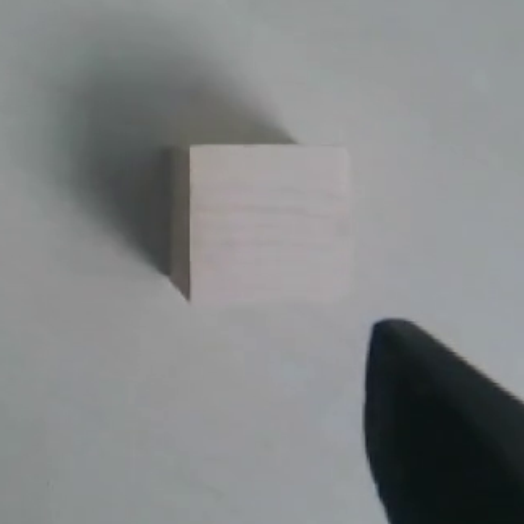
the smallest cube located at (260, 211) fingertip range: 0.078 meters
